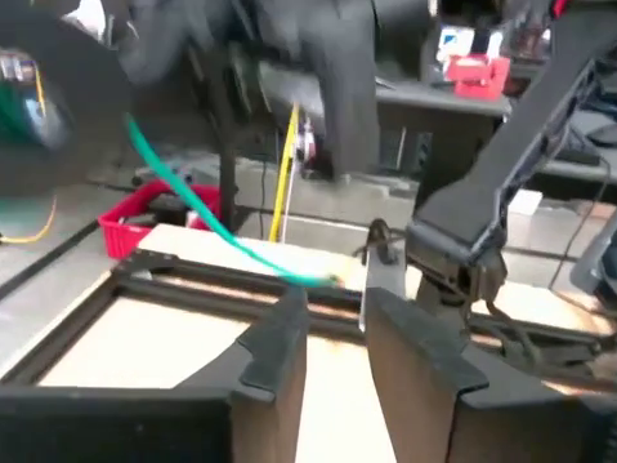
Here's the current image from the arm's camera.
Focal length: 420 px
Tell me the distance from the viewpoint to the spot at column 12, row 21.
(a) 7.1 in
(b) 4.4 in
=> b
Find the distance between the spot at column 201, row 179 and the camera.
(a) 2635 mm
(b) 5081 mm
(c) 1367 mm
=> a
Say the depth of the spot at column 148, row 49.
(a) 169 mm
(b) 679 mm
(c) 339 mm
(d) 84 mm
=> a
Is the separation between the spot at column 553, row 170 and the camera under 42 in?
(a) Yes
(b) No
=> a
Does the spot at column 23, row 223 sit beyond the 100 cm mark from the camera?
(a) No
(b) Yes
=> b
